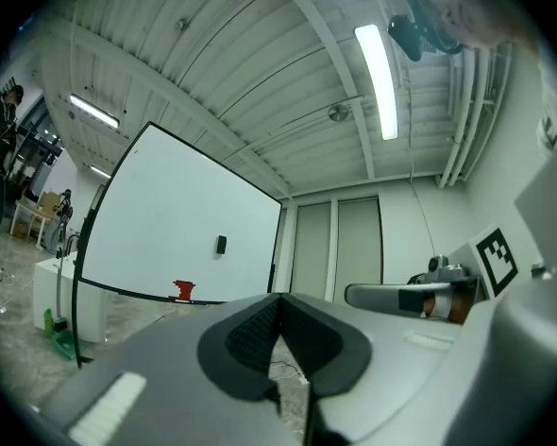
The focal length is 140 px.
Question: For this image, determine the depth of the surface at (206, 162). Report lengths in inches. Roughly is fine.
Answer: 30 inches

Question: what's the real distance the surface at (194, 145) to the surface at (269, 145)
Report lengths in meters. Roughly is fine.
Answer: 1.29 meters

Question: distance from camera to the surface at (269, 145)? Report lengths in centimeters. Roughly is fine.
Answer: 197 centimeters

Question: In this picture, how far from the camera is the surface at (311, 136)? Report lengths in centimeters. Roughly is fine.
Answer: 170 centimeters

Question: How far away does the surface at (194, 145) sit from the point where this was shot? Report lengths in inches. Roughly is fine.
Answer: 81 inches

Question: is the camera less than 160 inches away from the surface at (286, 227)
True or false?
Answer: true

